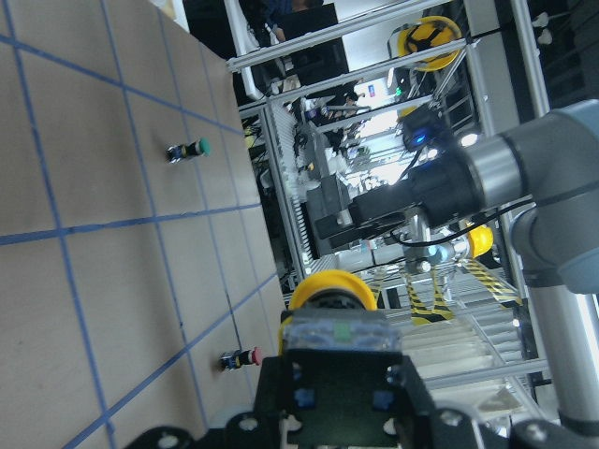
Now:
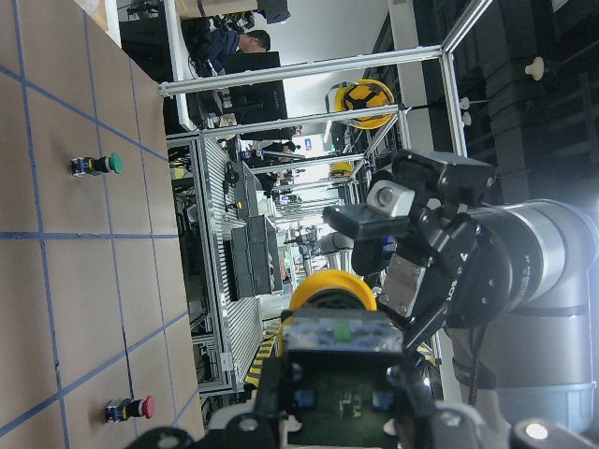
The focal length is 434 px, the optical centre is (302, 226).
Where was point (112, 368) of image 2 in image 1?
[222, 325]
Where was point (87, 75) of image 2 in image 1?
[168, 68]
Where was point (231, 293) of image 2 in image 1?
[312, 252]
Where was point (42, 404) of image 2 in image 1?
[175, 357]
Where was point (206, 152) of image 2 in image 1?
[274, 118]
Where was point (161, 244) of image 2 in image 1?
[247, 214]
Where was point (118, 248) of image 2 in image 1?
[214, 222]
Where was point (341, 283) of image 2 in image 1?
moved
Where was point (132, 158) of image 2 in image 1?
[214, 138]
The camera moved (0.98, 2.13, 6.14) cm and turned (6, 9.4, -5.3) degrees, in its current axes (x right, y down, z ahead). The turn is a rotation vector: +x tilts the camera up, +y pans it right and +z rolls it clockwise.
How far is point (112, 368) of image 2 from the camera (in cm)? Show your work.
Same point in image 1: (222, 325)
Lens distortion: small
With the camera's turn undone = (222, 325) rotated by (-6, -9.4, 5.3) degrees = (130, 368)
Disparity in x = 130 − 112 = 18 px
Pixels from centre = 130 − 302 = -172 px
Depth = (focal length × move right − pixels from centre × move ahead) ÷ disparity = (434 × 0.98 − (-172) × 6.14) ÷ 18 = (425.32 − (-1056.08)) ÷ 18 = 1481.4 ÷ 18 = 82.3 cm
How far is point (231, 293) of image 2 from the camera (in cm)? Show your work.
Same point in image 1: (312, 252)
Lens distortion: small
With the camera's turn undone = (312, 252) rotated by (-6, -9.4, 5.3) degrees = (235, 296)
Disparity in x = 235 − 231 = 4 px, too small to triangulate
Depth by eye ≈ 215.2 cm
